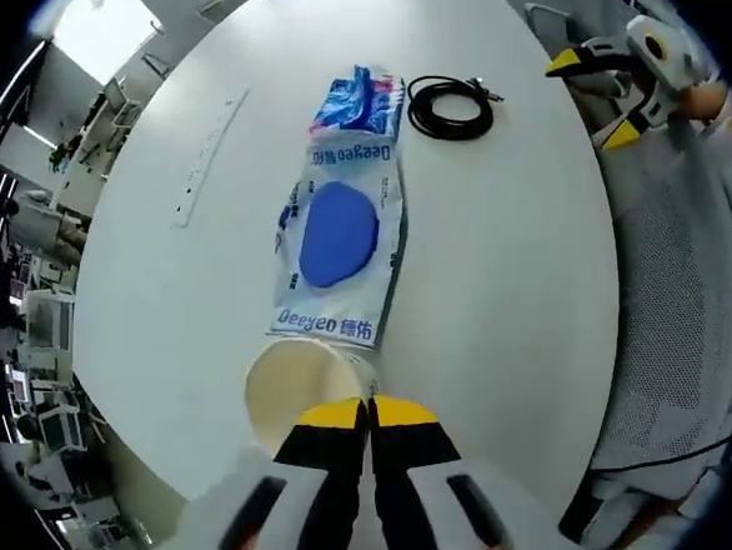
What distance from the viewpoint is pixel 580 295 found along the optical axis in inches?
8.03

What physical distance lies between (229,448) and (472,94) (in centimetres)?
54.2

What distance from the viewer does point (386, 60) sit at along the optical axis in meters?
0.32

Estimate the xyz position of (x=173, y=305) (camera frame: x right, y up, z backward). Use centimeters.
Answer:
(-27.1, -4.1, -29.5)

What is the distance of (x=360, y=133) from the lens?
25.3 centimetres

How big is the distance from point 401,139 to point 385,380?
260mm

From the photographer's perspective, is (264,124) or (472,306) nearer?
(472,306)

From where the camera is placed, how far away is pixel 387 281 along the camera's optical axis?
0.23 meters

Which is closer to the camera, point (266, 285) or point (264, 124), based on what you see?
point (266, 285)

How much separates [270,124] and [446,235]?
299 mm

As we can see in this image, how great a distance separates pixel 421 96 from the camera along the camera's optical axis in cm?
27.4

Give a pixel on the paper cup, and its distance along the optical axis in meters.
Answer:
[300,386], 0.126 meters

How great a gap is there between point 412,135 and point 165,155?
49.1cm

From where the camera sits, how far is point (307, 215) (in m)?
0.27

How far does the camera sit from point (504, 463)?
0.609 feet

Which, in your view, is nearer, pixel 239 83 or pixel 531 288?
pixel 531 288

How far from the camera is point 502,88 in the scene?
26.9 centimetres

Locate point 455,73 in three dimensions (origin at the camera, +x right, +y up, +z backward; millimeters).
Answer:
(131, 300, -288)
